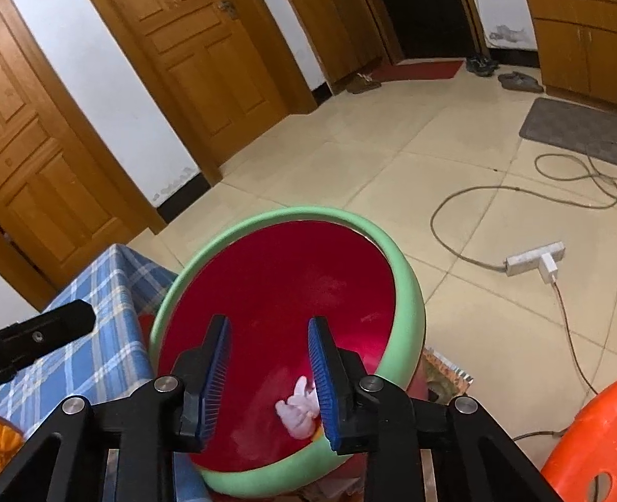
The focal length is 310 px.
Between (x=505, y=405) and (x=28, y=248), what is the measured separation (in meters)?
2.378

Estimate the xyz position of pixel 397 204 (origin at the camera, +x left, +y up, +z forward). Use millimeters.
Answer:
(-317, 161, 1083)

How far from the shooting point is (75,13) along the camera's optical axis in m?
0.934

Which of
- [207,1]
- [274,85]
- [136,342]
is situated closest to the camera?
[136,342]

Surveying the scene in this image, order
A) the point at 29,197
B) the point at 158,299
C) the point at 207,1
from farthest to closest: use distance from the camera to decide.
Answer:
1. the point at 207,1
2. the point at 29,197
3. the point at 158,299

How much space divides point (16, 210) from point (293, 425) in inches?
80.25

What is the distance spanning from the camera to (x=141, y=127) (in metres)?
1.445

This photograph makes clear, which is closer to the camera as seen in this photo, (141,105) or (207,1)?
(141,105)

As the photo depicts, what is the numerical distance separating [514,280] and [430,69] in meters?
1.884

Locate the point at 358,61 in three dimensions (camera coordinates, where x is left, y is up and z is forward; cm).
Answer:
(-44.1, 150.8, 218.8)

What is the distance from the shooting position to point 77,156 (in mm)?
1414

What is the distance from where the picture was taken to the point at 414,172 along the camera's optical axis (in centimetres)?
117.6

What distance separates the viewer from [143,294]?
0.396 meters

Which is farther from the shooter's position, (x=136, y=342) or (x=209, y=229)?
(x=209, y=229)

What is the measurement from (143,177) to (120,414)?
1.784m

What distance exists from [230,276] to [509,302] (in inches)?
26.76

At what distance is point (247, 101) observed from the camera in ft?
6.607

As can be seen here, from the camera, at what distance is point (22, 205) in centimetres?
130.6

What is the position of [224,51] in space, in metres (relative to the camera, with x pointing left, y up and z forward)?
(0.533, 1.344, 1.763)

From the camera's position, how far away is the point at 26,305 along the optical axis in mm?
1280

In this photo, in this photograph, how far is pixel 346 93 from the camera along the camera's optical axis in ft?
6.998

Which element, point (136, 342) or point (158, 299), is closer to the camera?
point (136, 342)

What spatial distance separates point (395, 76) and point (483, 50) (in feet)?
2.391
